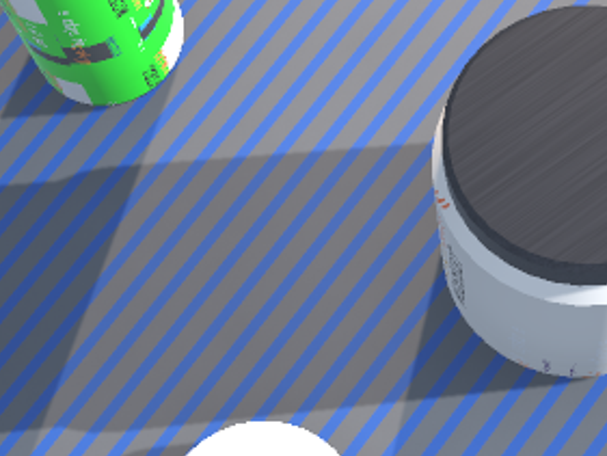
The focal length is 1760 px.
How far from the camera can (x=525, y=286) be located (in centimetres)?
48.9

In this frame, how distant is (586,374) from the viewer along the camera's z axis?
55.6 centimetres

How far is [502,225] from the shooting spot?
0.477 m

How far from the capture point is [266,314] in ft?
1.915

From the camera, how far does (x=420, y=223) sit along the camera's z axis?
1.930 feet

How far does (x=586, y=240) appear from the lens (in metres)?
0.472
